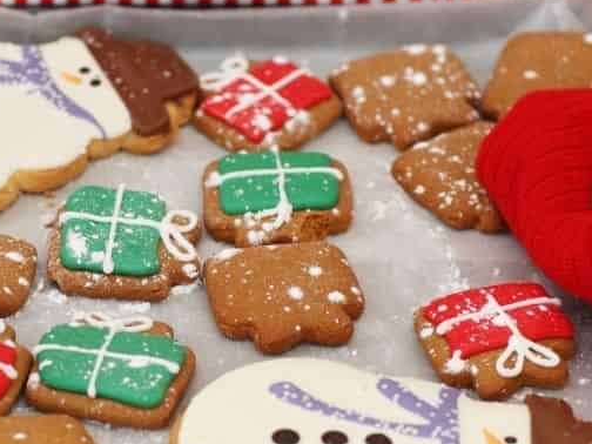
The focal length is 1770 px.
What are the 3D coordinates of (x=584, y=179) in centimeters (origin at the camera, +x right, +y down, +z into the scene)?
(11, -2, 72)

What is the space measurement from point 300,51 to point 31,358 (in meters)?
0.27

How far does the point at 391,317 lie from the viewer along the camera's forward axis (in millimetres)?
726

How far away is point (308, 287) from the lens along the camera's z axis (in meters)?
0.71

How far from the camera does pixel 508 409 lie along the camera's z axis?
0.66m

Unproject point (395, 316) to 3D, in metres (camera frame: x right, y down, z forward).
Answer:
(0.04, 0.04, 0.73)

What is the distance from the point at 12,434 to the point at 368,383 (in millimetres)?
136

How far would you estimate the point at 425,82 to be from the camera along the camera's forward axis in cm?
83

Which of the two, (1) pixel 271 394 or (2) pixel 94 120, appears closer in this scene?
(1) pixel 271 394

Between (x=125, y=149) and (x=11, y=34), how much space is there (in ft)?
0.32

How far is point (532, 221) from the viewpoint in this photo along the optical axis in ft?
2.35

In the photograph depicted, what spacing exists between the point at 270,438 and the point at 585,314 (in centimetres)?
16

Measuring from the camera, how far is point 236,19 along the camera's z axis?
0.86 m

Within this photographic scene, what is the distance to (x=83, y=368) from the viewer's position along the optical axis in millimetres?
657

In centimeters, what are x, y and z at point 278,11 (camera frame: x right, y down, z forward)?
(-1, -10, 86)

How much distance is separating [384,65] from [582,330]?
0.18 metres

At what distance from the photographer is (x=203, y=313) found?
72 cm

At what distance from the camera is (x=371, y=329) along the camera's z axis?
2.36 ft

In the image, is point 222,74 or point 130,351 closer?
point 130,351

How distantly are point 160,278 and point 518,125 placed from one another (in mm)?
165
